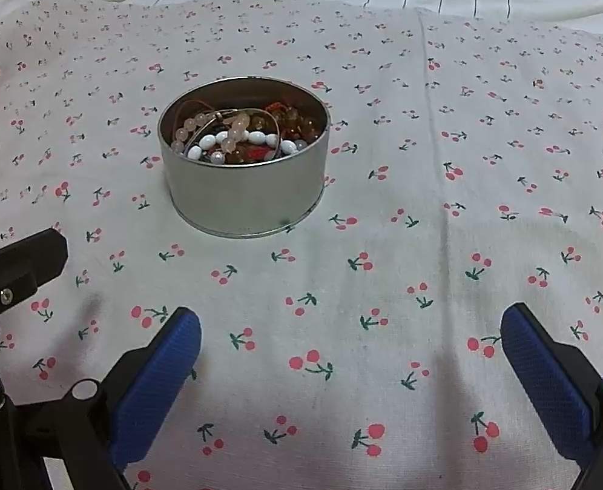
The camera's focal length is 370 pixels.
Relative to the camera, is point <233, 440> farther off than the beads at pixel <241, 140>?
no

